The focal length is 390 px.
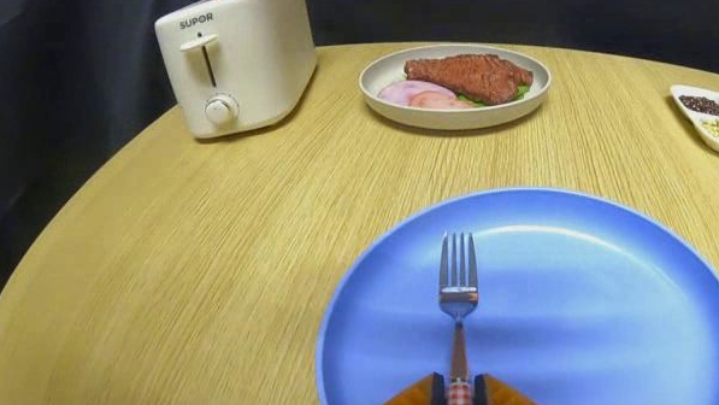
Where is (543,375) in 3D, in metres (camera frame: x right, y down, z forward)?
(0.077, 0.089, 0.145)

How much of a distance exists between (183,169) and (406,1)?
51.0cm

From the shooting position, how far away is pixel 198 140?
1.420ft

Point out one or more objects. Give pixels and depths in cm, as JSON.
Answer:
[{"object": "white toaster", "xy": [236, 57], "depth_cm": 34.0}, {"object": "big blue plate", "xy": [608, 315], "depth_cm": 16.0}, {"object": "steel fork", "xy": [458, 286], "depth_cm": 19.1}]

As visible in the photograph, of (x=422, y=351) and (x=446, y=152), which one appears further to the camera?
(x=446, y=152)

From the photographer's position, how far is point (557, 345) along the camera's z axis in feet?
0.511

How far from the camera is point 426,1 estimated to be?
611mm

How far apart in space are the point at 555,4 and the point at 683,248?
564mm

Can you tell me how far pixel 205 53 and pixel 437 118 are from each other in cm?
23.1

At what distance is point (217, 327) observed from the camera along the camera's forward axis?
0.209m

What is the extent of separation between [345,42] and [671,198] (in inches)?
27.06

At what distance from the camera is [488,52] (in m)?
0.442

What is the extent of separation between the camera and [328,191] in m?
0.300

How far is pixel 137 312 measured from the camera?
22.9 cm

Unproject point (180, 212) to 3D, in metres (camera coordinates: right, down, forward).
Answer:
(-0.157, 0.008, 0.317)

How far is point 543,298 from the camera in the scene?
0.179m

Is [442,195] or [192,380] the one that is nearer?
[192,380]

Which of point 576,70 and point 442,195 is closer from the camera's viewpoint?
point 442,195
